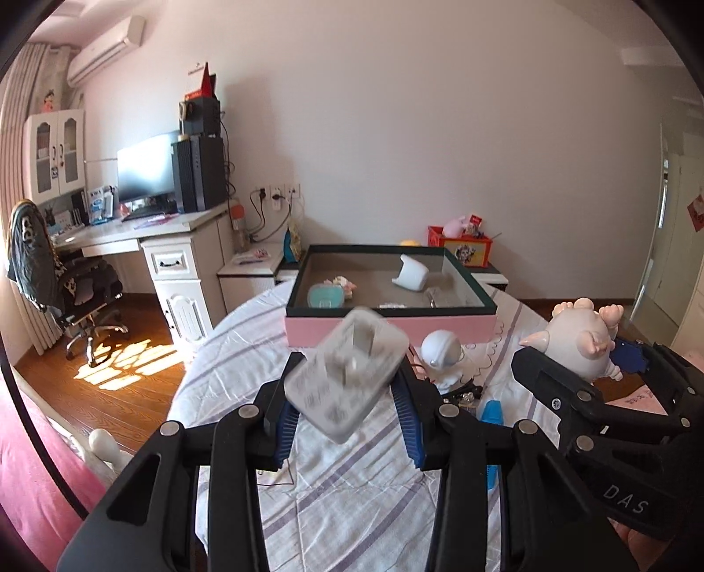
What depth would a depth sensor at the camera report for the surface at x=413, y=187? A rough figure will do. Write numbers in words.
Answer:
Fifty-six inches
What depth would a depth sensor at the camera report for the surface at x=313, y=220? A rough figure will do. Write numbers in words.
Answer:
Fifty-nine inches
What depth would a depth sensor at the camera report for the surface at x=162, y=231? A rough figure will do. Write numbers in words.
Answer:
Thirty-eight inches
What depth would a depth sensor at the camera report for the surface at x=378, y=429? A rough figure will do. Write numbers in words.
Answer:
Nine inches
